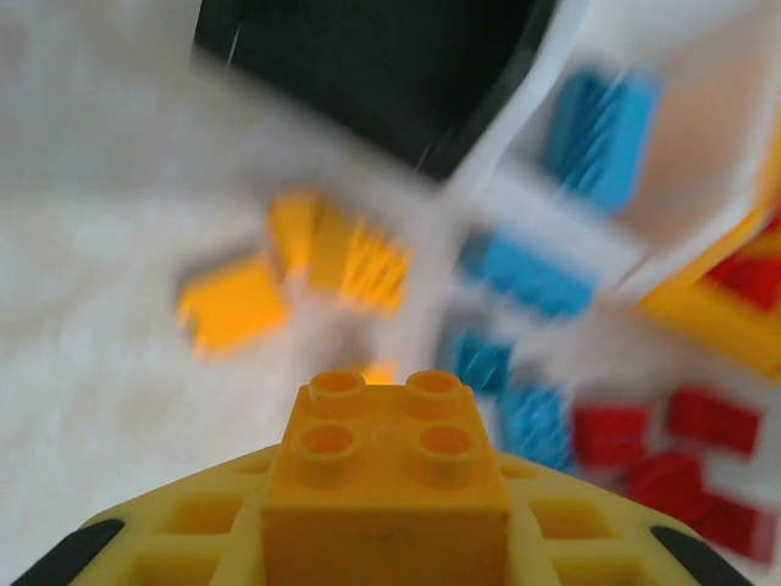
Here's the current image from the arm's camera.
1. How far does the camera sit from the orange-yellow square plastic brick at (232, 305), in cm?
20.4 cm
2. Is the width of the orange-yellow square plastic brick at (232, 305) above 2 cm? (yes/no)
yes
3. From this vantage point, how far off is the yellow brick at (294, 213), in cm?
19.8 cm
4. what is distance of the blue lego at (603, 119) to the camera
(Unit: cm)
25.0 cm
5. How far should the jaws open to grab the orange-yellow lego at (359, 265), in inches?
1.3 in
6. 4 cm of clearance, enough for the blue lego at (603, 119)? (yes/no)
no
